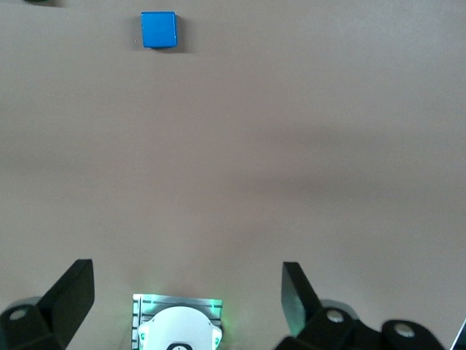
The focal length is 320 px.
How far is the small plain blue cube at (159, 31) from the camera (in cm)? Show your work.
Physical size ≈ 4.9 cm
Edges: (159, 12), (159, 47)
Size in pixels = 47 − 12 = 35 px
Distance from the camera = focal length × physical size ÷ size in pixels = 320 × 4.9 ÷ 35 = 44.8 cm
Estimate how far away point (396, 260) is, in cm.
67.2
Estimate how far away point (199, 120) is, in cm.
56.6
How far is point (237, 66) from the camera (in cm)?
53.9
